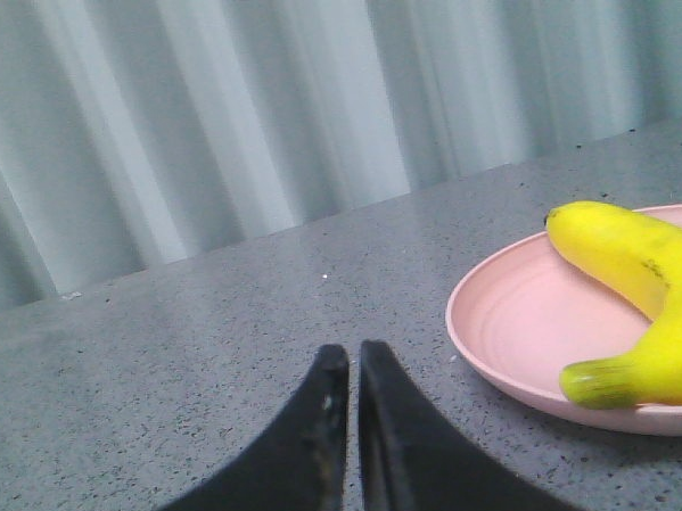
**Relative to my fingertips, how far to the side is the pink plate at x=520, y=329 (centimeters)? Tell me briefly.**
Taken left-right from the claw, the pink plate at x=520, y=329 is located 10 cm right.

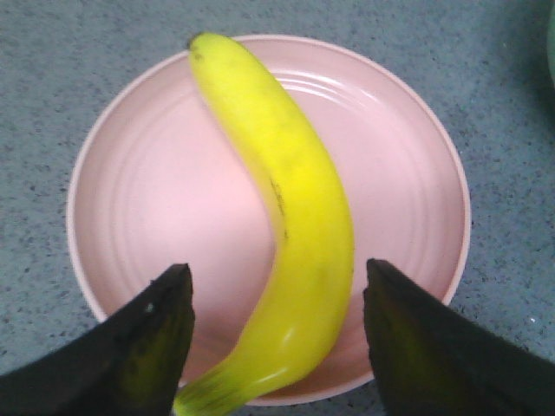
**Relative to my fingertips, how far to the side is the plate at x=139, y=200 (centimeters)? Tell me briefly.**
Taken left-right from the claw, the plate at x=139, y=200 is located 7 cm left.

